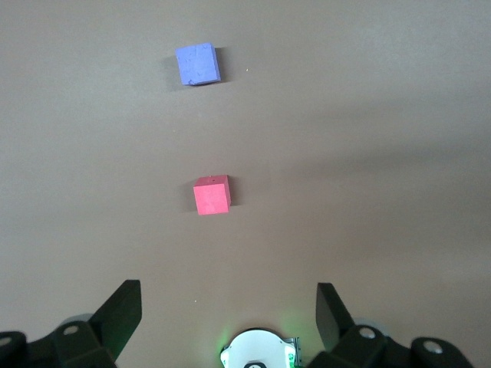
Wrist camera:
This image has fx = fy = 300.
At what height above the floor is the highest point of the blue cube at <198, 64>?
2.3 inches

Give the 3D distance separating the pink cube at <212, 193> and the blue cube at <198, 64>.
9.0 inches

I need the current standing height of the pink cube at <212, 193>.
2.3 inches

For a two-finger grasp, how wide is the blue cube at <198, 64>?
2.5 inches

